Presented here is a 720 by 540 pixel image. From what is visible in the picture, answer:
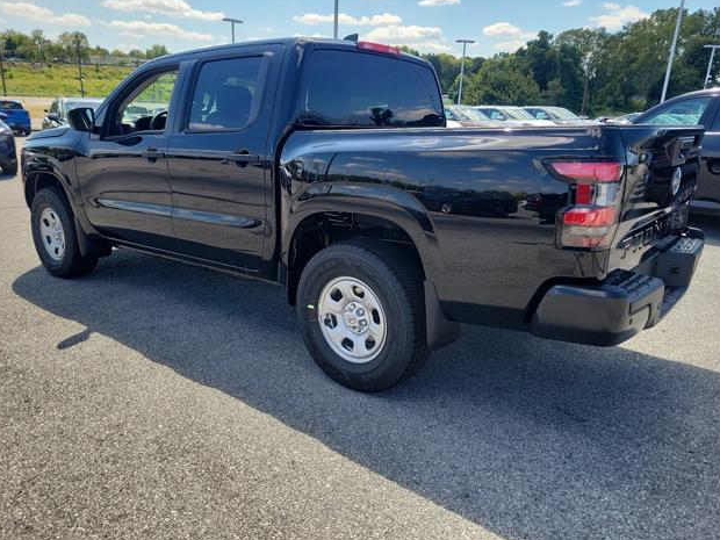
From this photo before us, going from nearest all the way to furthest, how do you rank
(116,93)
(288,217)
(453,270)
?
(453,270) < (288,217) < (116,93)

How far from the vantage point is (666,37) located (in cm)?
6087

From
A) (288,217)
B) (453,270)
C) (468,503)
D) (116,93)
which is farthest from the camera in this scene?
(116,93)

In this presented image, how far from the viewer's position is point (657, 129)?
8.24 feet

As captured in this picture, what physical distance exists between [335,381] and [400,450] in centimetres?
76

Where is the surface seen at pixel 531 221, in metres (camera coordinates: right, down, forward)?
(0.73, -0.21, 2.38)

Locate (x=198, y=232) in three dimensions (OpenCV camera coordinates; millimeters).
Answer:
(-1129, -259, 3881)

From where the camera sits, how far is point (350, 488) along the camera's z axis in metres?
2.33

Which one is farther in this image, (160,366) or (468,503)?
(160,366)

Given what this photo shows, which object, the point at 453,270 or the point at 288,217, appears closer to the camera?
the point at 453,270

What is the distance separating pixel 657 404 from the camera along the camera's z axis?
3059mm

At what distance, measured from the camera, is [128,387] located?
3156 millimetres

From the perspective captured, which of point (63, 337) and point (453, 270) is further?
point (63, 337)

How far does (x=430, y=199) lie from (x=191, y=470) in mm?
1629

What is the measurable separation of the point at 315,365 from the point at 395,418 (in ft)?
2.64

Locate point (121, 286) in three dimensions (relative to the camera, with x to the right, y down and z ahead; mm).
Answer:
(-2132, 145, 4977)

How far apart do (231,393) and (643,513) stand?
2.07 m

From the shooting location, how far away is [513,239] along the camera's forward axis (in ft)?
8.04

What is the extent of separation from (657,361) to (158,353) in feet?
10.6

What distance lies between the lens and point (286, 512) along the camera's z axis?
7.15 ft

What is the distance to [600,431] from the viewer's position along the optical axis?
279 cm

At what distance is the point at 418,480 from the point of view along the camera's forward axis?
93.9 inches

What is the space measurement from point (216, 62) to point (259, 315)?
1871 millimetres
